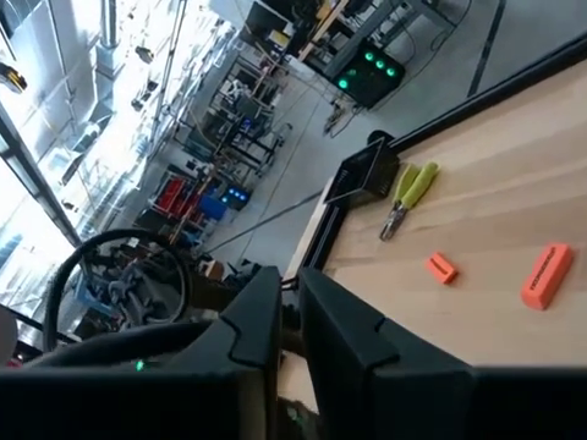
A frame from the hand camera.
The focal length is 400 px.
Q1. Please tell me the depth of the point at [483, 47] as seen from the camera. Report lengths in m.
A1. Looking through the camera, the point at [483, 47] is about 2.606 metres away.

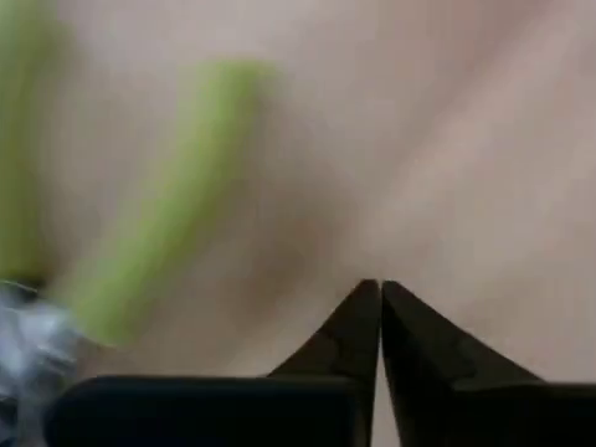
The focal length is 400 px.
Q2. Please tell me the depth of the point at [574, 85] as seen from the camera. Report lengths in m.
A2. Looking through the camera, the point at [574, 85] is about 0.111 metres away.

